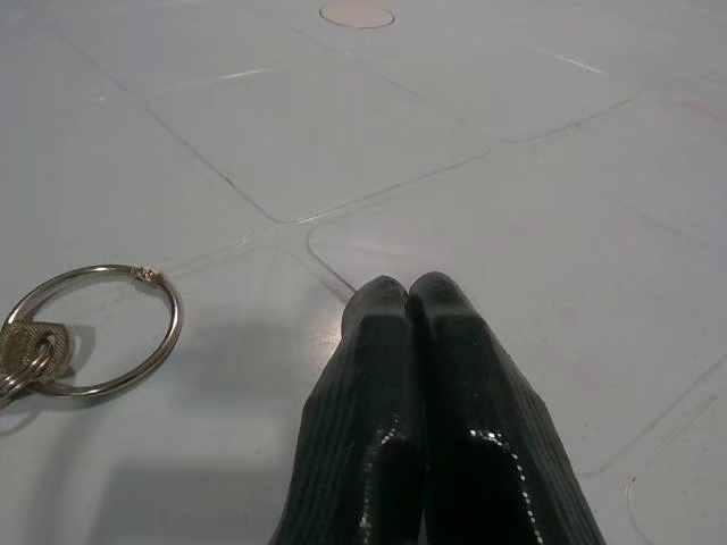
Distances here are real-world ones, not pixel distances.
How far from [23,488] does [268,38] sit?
9.21 inches

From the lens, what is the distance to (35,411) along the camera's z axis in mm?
99

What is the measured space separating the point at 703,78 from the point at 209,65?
274 millimetres

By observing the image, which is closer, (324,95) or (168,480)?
(168,480)

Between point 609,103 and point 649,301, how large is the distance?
0.139 meters

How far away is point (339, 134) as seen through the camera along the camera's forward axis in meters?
0.188

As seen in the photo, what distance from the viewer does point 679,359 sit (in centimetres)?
12.4

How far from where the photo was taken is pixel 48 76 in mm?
200

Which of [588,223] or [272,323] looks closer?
[272,323]

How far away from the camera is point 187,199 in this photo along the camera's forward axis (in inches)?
5.98

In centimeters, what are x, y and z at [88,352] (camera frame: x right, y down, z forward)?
(-6.5, 2.0, 10.9)

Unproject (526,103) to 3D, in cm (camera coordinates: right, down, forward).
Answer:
(7.9, -7.9, 22.4)

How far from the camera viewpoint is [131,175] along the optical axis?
0.158 metres

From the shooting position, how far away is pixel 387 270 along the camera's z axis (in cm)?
13.7

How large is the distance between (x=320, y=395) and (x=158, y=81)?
0.189 meters

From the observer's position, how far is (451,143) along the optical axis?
191 mm

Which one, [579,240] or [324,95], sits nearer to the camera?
[579,240]
